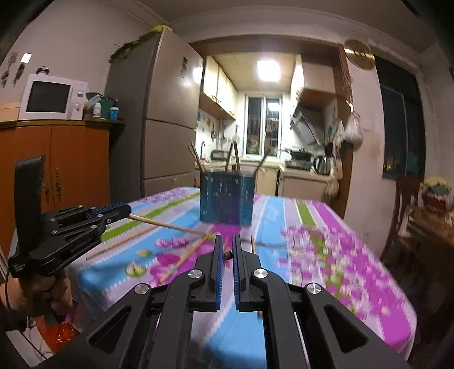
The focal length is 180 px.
Input: In the picture, would the fridge seen at <155, 85> be moved right or left to get to the blue perforated holder seen at <226, 192>?
1) left
2) right
Output: 2
Input: The fridge seen at <155, 85> doesn't move, so does the blue perforated holder seen at <226, 192> have to travel farther from the camera or closer to the camera to get to it?
1) farther
2) closer
Output: 1
Input: Judging by the photo, is the cloth seen at <308, 241> more to the left or more to the right than the fridge seen at <155, 85>?
1) right
2) left
Output: 1
Input: Does the fridge seen at <155, 85> lie closer to the camera than the cloth seen at <308, 241>, or farther from it?
1) farther
2) closer
Output: 1
